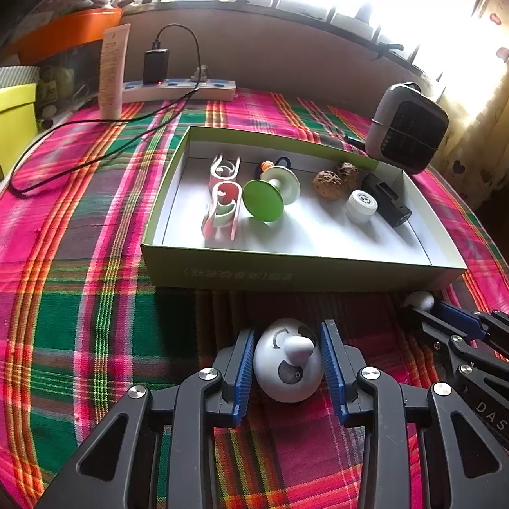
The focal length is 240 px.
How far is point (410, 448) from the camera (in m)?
0.106
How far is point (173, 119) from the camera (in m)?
0.251
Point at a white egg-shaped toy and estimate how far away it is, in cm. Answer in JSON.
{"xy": [288, 364], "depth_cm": 10.3}
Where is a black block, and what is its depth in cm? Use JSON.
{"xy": [388, 199], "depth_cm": 22.2}
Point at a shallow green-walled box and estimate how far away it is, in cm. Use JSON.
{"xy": [300, 270], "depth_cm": 13.0}
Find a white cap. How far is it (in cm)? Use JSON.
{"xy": [361, 205], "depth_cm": 20.0}
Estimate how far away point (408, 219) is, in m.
0.245
